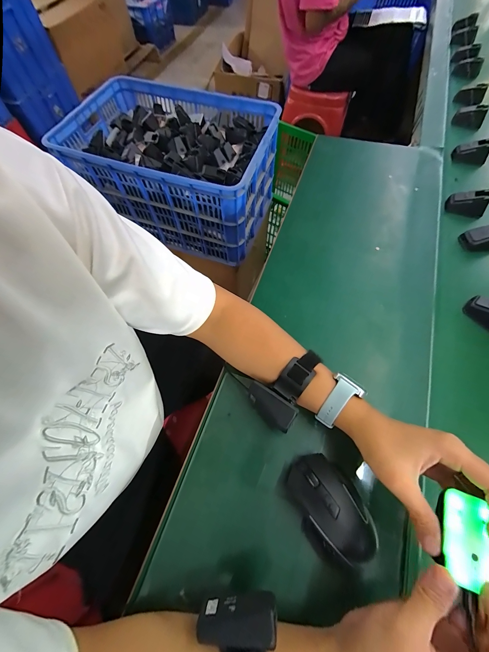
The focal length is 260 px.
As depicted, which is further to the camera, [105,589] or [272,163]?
[272,163]

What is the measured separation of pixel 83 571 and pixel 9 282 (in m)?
0.475

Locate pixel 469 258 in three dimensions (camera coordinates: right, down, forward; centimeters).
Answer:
(43.0, -12.9, 49.2)

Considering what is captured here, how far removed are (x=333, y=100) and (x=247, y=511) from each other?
1656 mm

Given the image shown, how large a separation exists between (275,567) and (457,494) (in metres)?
0.237

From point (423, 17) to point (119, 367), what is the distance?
167.8cm

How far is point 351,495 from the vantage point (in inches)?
11.40

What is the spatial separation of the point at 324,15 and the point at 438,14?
0.521 m

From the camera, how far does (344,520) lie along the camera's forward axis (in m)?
0.276

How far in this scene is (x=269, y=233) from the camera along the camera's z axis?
4.125 feet

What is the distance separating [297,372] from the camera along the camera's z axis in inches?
12.65

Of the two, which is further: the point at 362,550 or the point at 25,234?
the point at 362,550

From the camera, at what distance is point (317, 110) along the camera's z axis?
1311mm

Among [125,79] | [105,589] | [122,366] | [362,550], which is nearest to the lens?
[362,550]

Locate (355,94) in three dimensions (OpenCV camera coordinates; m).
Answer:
(0.606, -1.264, 1.406)

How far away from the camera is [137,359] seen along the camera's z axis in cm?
35.8

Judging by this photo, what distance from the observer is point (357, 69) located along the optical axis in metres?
1.268

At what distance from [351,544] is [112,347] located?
34.0cm

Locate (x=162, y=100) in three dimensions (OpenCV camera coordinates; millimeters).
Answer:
(-281, -775, 883)

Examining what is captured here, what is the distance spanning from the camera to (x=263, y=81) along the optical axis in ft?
5.436

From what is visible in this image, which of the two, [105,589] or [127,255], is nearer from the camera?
[127,255]

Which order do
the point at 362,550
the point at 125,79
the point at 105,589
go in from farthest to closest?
1. the point at 125,79
2. the point at 105,589
3. the point at 362,550

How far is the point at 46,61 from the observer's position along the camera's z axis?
5.317ft
